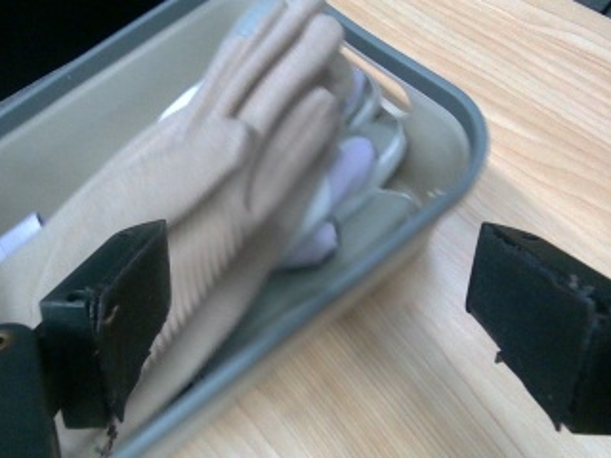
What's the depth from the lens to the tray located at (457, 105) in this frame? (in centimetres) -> Approximately 18.3 centimeters
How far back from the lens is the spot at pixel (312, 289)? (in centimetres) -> Approximately 20.6 centimeters
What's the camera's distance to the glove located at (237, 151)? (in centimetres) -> Approximately 14.8 centimeters
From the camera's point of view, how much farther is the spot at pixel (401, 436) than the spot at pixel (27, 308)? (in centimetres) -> Approximately 5.1 centimeters
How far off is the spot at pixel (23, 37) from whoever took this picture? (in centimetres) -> Approximately 110.6 centimeters
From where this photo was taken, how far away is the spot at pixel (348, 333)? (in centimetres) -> Approximately 23.1 centimeters
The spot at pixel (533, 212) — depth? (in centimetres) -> Approximately 24.9 centimeters
